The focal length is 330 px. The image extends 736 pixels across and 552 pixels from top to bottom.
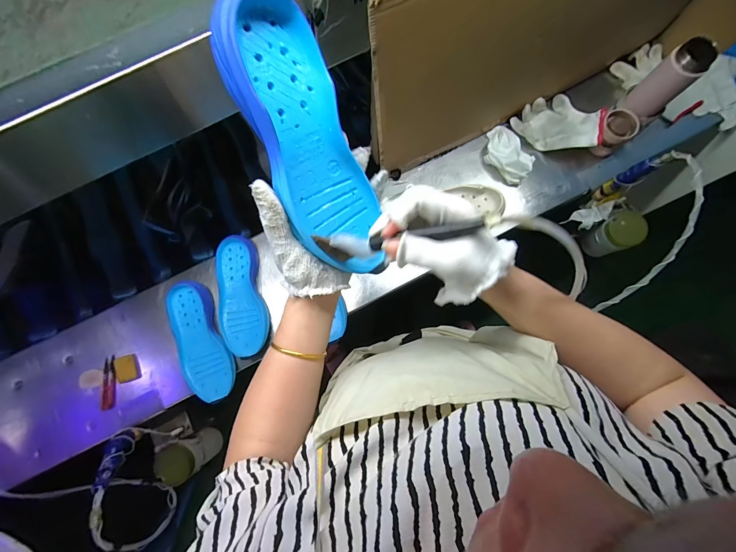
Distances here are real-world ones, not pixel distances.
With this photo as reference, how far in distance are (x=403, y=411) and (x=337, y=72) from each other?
2.340 ft

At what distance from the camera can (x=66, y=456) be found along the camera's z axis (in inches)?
25.52

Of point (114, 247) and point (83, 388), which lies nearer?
point (83, 388)

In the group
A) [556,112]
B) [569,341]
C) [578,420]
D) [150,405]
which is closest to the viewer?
[578,420]

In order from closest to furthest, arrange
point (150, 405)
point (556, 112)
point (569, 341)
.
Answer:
1. point (569, 341)
2. point (150, 405)
3. point (556, 112)

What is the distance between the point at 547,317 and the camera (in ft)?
0.975

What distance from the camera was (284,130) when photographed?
28.5 cm

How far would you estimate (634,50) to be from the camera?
750 millimetres

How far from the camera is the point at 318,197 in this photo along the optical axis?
318 millimetres

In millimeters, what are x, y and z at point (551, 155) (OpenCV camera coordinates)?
(396, -260, 716)

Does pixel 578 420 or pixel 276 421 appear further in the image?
pixel 276 421

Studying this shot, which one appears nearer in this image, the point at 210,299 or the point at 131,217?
the point at 210,299

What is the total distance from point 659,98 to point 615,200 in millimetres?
200

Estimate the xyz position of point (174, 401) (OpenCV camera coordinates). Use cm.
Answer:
(-38.6, 25.1, 66.3)

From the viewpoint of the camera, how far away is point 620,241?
70.9 centimetres

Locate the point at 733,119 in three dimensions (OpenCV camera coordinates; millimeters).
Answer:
(794, -341, 722)

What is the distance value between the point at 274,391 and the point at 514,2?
579mm

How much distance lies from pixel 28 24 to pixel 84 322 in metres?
0.575

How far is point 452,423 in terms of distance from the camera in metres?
0.221

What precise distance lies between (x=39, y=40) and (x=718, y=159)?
135.2cm

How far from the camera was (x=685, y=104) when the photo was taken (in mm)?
747

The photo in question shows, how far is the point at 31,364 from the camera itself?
26.84 inches

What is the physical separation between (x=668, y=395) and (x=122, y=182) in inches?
40.96
